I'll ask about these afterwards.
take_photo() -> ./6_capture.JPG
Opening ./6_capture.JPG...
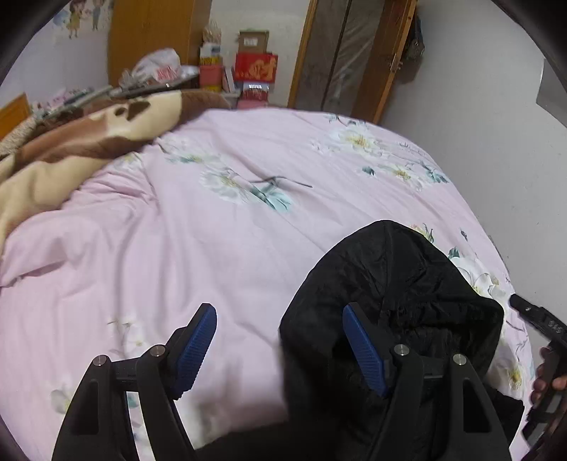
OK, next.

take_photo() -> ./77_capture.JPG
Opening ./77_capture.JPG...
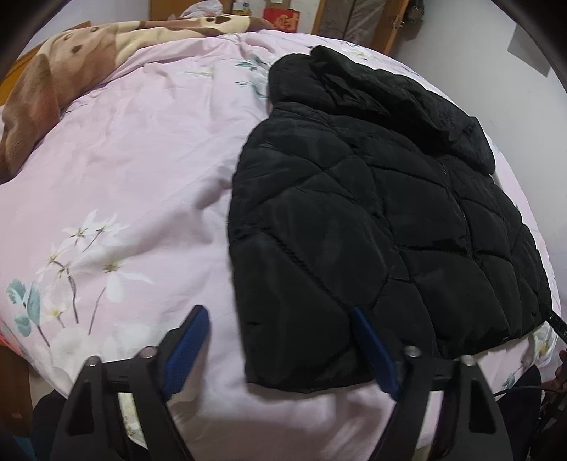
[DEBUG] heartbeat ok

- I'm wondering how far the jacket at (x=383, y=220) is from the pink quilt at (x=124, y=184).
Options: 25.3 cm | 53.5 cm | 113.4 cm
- 25.3 cm
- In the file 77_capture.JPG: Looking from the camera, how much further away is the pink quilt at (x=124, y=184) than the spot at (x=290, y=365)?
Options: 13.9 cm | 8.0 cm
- 8.0 cm
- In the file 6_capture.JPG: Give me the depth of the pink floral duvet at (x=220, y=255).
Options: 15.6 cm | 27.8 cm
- 27.8 cm
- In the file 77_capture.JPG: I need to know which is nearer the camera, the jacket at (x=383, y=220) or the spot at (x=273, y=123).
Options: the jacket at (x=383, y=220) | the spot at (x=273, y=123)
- the jacket at (x=383, y=220)
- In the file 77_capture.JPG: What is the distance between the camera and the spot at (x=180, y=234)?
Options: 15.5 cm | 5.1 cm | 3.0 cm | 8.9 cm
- 15.5 cm
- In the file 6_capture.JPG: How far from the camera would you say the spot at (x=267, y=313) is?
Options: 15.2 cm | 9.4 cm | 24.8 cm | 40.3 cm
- 24.8 cm
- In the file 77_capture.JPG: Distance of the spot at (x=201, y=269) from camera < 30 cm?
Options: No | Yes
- Yes
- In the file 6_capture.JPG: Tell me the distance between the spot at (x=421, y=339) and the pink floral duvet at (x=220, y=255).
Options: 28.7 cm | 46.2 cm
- 28.7 cm
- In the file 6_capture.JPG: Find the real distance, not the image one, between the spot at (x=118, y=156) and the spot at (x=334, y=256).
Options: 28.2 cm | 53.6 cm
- 53.6 cm
